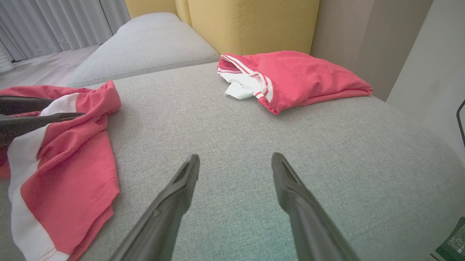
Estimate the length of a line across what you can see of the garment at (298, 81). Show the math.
Actual size ≈ 21.8 cm
Edges: (230, 85), (360, 78)
Size in the image = √((360 - 230)² + (85 - 78)²) = 130 px
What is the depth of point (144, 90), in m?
0.315
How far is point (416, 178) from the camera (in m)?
0.185
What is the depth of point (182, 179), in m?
0.087
